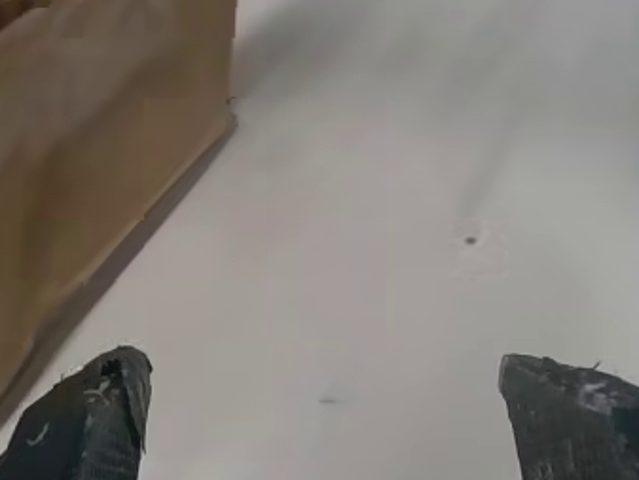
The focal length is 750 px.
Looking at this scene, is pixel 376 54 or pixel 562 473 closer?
pixel 562 473

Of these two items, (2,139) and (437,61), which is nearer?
(2,139)

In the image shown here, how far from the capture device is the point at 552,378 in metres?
0.091

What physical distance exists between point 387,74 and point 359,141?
5.7 cm

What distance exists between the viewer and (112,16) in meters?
0.248

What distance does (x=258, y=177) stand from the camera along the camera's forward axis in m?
0.325

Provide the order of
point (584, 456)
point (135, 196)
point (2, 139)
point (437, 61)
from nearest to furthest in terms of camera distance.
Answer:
point (584, 456) → point (2, 139) → point (135, 196) → point (437, 61)

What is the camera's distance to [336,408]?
0.758ft

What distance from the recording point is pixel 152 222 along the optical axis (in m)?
0.305

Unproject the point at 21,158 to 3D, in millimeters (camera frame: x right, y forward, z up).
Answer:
(-90, 224, 25)

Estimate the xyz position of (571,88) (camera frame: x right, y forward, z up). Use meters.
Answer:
(0.119, 0.372, 0.071)

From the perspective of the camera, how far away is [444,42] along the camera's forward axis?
40.5cm

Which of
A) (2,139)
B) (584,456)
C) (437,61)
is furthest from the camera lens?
(437,61)

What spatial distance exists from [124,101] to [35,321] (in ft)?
0.275

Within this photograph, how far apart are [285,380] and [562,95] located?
210 mm

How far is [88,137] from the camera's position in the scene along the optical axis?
0.253 meters

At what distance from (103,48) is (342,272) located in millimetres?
114

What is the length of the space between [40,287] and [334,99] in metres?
0.179

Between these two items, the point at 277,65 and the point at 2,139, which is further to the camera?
the point at 277,65

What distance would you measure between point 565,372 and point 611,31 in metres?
0.364

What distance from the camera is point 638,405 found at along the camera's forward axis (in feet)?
0.262

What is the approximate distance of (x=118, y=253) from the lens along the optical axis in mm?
292

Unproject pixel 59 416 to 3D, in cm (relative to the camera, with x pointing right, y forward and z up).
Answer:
(-2.8, 7.7, -1.9)
